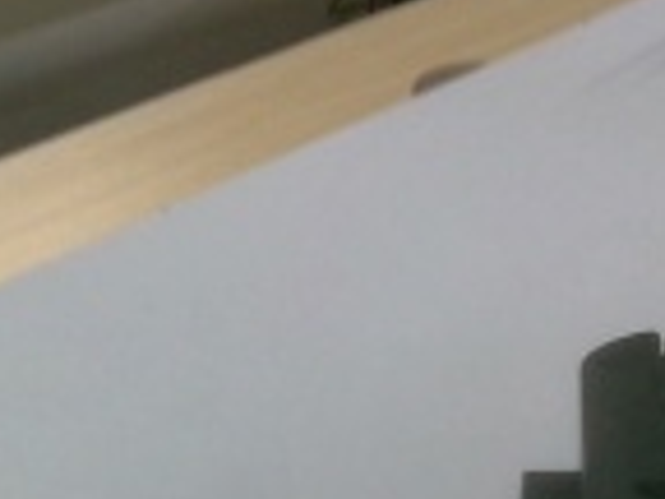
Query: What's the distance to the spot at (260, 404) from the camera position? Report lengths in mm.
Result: The spot at (260, 404) sits about 254 mm away.
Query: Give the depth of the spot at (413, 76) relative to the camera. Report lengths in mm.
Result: Its depth is about 434 mm.
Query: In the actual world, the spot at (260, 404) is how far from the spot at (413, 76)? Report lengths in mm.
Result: About 218 mm.
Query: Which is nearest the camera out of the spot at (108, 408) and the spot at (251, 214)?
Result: the spot at (108, 408)
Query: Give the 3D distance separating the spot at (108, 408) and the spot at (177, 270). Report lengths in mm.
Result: Best guess: 55 mm.
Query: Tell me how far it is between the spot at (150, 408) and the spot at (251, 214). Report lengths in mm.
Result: It's about 83 mm.
